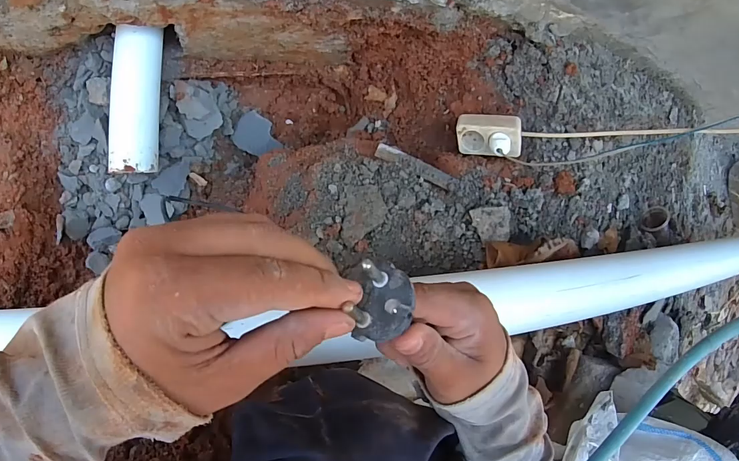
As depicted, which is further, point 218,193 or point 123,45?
point 218,193

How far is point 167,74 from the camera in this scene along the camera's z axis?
68.0 centimetres

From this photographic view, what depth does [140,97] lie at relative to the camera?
0.568 m

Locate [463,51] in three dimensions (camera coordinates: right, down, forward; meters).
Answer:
(0.172, -0.309, 0.655)

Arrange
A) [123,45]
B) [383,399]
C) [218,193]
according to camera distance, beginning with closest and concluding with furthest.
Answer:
[383,399] < [123,45] < [218,193]

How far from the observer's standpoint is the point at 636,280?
1.855 ft

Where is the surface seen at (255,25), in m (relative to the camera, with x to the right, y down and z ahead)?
(-0.163, -0.326, 0.569)

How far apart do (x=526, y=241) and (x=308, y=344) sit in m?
0.547

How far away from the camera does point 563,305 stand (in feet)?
1.901

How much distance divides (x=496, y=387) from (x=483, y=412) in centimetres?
2.5

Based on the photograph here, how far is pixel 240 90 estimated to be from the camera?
79.4 cm

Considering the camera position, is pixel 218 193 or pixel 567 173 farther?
pixel 218 193

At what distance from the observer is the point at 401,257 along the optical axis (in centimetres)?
59.0

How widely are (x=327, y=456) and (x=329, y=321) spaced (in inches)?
4.59

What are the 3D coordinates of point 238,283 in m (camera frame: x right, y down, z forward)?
(-0.041, 0.017, 0.124)

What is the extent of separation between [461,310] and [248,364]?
0.120m

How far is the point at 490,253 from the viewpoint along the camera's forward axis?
581 mm

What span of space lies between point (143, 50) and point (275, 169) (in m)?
0.308

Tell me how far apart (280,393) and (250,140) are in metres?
0.598

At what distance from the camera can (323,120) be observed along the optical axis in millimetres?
843

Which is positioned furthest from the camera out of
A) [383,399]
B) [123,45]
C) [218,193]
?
[218,193]

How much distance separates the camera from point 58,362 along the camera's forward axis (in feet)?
0.384

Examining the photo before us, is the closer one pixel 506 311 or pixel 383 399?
pixel 383 399
